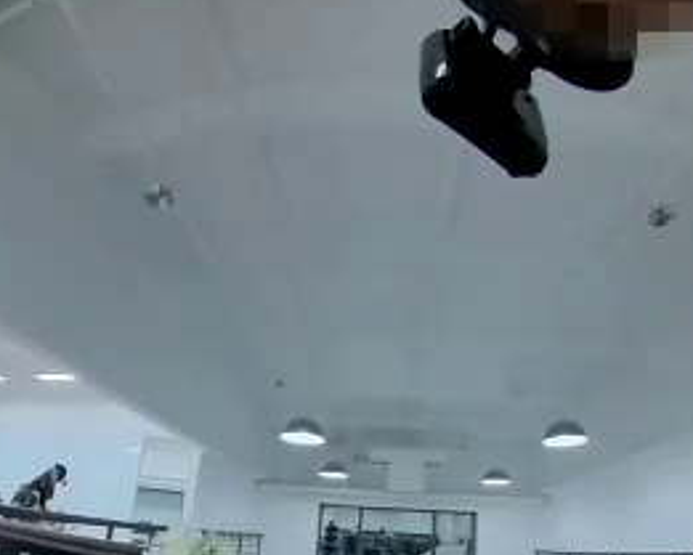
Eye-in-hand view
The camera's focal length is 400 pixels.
1. In the actual world, the spot at 450,181 is how far from the spot at 681,288 in centimetres? No need to be exact.
approximately 249 centimeters
2. Is the spot at 49,394 nearer to the point the photo was taken from than the spot at 452,224? Return a boolean.
false
3. Where along the depth axis is the spot at 450,181, counting from the camera in centimetres? No need to be exact.
approximately 302 centimeters
4. What distance is the spot at 25,367 from the camera at in centimetres? No need to be exact.
approximately 499 centimeters
5. Could you estimate how far the spot at 213,155 is from the camera in centimetres? No need to be exact.
approximately 298 centimeters
6. Tell me how far into the scene the spot at 670,418 sits, measured from the camera. (Unit: centimetres) No need to be exact.
approximately 344 centimeters
7. How far is the spot at 681,288 from where the picture was taken in centimetres? No need to be exact.
approximately 329 centimeters
8. Tell me how far it is between the spot at 213,155 and the spot at 25,367. (Unit: centimetres) No need to be exact.
approximately 468 centimeters
